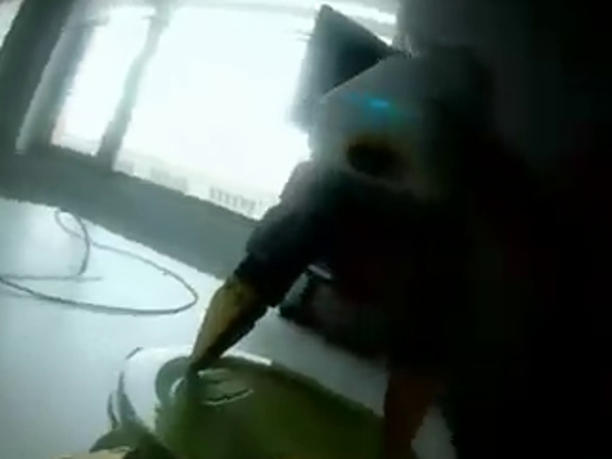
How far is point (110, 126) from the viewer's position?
1.751 metres

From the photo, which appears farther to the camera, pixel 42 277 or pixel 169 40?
pixel 169 40

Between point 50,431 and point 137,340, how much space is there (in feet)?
0.704

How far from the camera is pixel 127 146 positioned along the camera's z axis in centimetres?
171.5

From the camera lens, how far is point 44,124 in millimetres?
1872

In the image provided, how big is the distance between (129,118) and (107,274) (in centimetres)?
137.3

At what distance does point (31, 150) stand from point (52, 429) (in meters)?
2.225

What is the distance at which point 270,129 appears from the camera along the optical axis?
159.2 centimetres

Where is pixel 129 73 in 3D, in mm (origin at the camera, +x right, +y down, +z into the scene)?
(-828, -818, 1769)

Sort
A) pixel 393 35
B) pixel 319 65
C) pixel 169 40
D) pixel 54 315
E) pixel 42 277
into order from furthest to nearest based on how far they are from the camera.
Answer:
pixel 169 40 → pixel 393 35 → pixel 319 65 → pixel 42 277 → pixel 54 315

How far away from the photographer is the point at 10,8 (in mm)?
2077

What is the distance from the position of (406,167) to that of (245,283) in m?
0.106

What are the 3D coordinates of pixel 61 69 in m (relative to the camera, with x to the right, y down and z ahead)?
(-1.329, -0.995, 1.878)

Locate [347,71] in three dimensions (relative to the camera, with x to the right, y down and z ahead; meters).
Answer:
(0.130, -0.426, 1.027)

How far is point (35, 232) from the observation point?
0.670 meters

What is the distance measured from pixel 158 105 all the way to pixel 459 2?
1.444 meters

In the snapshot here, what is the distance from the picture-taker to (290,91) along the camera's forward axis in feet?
3.187

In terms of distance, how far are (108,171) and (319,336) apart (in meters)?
1.388

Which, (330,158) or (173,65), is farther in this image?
(173,65)

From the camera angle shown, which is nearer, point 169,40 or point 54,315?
point 54,315

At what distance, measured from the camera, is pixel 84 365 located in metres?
0.279

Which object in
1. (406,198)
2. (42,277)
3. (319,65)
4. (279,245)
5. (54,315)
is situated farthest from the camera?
(319,65)

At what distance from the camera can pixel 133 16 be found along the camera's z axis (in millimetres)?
1813
